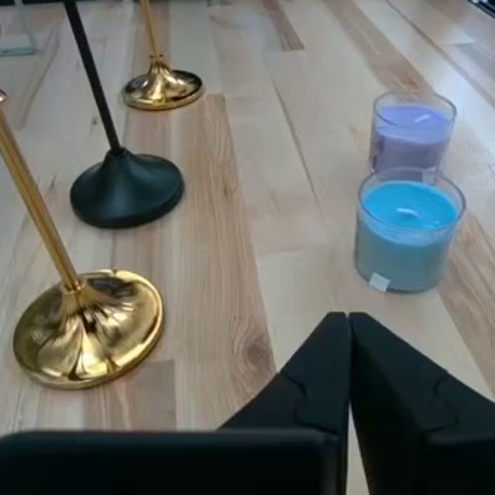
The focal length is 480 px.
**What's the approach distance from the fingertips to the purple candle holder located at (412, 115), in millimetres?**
227mm.

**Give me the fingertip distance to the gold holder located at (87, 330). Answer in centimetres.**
15.5cm.

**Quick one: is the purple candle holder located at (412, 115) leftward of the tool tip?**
No.

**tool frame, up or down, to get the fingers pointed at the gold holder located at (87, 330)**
Down.

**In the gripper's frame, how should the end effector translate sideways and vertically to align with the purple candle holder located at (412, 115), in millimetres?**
59mm to the right / 34mm up.

